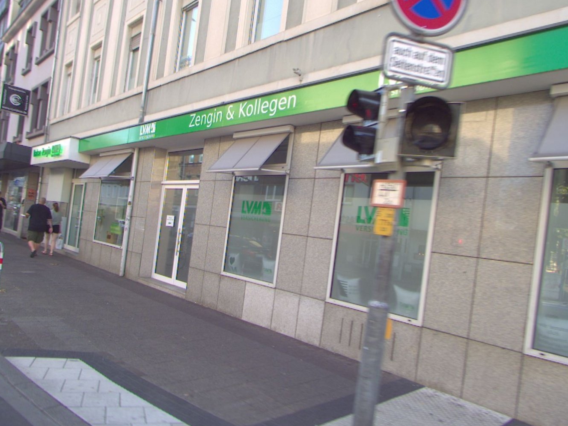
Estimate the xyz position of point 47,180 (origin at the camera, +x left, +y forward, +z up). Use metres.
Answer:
(9.54, 16.60, 1.26)

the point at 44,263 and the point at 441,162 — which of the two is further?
the point at 44,263

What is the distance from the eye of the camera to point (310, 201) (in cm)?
658

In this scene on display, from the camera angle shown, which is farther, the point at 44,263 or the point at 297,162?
the point at 44,263

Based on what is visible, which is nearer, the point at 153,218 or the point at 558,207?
the point at 558,207

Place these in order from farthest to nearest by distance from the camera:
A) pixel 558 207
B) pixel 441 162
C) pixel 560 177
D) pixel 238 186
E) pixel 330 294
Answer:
pixel 238 186 → pixel 330 294 → pixel 560 177 → pixel 558 207 → pixel 441 162

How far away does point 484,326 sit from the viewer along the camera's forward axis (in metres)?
4.61

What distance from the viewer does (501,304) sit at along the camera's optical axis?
4534 mm

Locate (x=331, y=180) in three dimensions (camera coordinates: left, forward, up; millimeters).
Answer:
(-700, 6310, 450)

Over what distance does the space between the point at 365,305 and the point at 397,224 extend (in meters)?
2.91

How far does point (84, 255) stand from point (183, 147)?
18.5ft

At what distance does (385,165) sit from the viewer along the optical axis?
3.18 m

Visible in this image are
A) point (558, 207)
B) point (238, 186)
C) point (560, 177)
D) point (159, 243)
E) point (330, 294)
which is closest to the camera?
point (558, 207)

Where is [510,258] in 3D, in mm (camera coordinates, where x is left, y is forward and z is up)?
(-2367, 4546, -465)

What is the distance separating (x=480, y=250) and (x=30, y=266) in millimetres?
10821

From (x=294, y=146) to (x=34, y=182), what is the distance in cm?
1652

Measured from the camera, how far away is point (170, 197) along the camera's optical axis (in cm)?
1062

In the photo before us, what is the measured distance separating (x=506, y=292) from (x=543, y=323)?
0.42 m

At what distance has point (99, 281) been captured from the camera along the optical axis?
9.81 meters

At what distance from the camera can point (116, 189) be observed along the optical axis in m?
12.9

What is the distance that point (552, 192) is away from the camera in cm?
435

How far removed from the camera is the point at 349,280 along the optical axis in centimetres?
617

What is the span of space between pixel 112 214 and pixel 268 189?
21.5 feet
